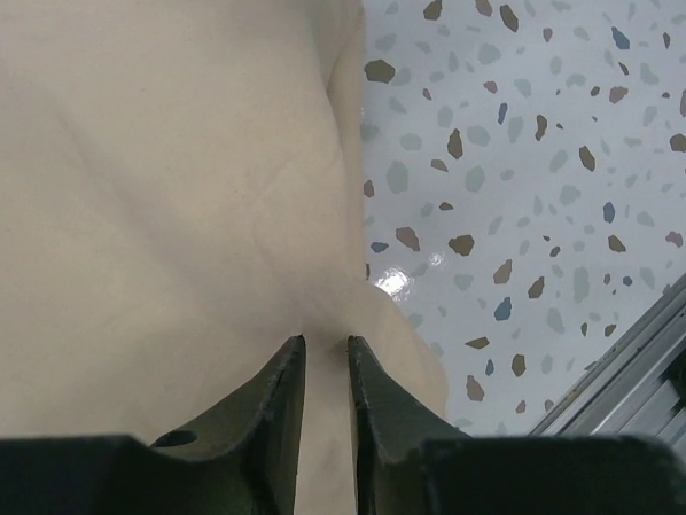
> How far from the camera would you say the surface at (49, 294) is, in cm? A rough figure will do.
Maybe 18 centimetres.
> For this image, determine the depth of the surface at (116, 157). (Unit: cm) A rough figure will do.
The camera is 16 centimetres from the surface at (116, 157).
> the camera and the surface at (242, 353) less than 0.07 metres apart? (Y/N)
N.
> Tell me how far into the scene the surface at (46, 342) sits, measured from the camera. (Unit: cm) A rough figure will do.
The surface at (46, 342) sits about 18 centimetres away.
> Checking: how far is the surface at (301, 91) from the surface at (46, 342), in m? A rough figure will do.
Best guess: 0.14 metres.
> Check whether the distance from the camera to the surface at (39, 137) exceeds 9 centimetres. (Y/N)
Y.
